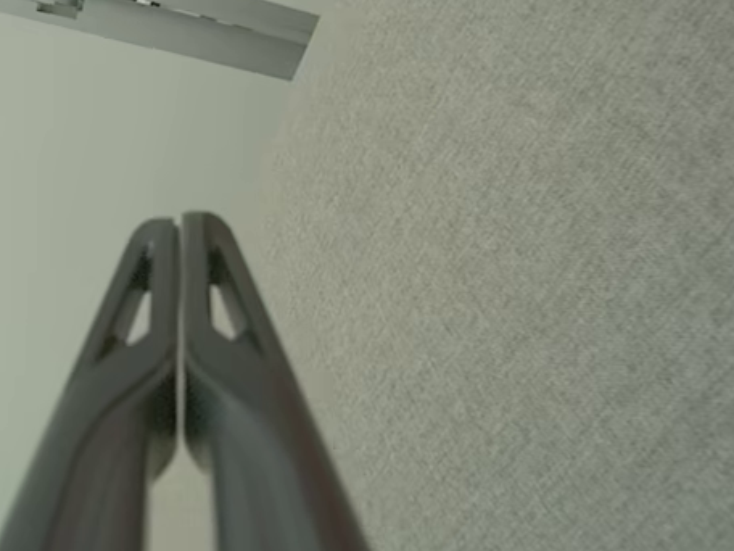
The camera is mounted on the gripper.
the spot at pixel (31, 166)/the spot at pixel (531, 451) closer to camera	the spot at pixel (531, 451)
Euclidean distance the spot at pixel (507, 390) to the spot at pixel (342, 366)	90 millimeters
estimated depth of the spot at pixel (89, 487)	66 millimeters
nearer of the spot at pixel (448, 0) and the spot at pixel (681, 308)	the spot at pixel (681, 308)
